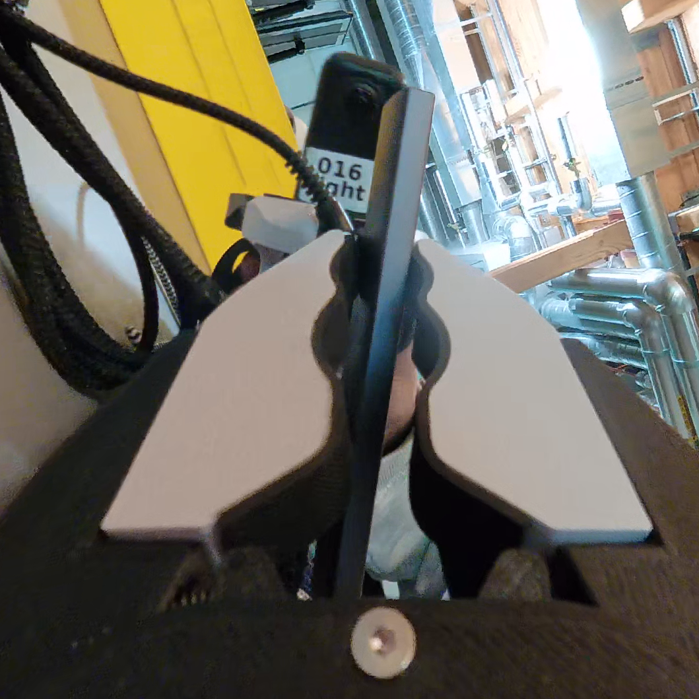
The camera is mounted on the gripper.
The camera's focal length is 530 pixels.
**Okay, the thin dark phone-like slab seen at <399, 168> versus the point at <600, 507>: which one's closer to the camera? Answer in a sentence.**
Between the thin dark phone-like slab seen at <399, 168> and the point at <600, 507>, the one closer to the camera is the point at <600, 507>.

**Judge whether the point at <104, 193> lies more than 5.2 cm away from the camera. Return a boolean.**
True

**How far is the yellow bin seen at <197, 72> located from the thin dark phone-like slab seen at <399, 168>? Answer in a sentence.**
Taking depth into account, the yellow bin seen at <197, 72> and the thin dark phone-like slab seen at <399, 168> are 36.3 cm apart.

**How far is the yellow bin seen at <197, 72> from where the picture was taken? Answer in a sentence.**
The yellow bin seen at <197, 72> is at a depth of 40.0 cm.

**The point at <294, 278> closer than 20 cm to the lens? Return a boolean.**
True

**The point at <45, 357> to the point at <586, 59>, how far? Answer in a sentence.**
The straight-line distance between the point at <45, 357> and the point at <586, 59> is 309.5 cm.

**Less than 21 cm from the camera: is that where the point at <284, 182> is? Return a boolean.**
False

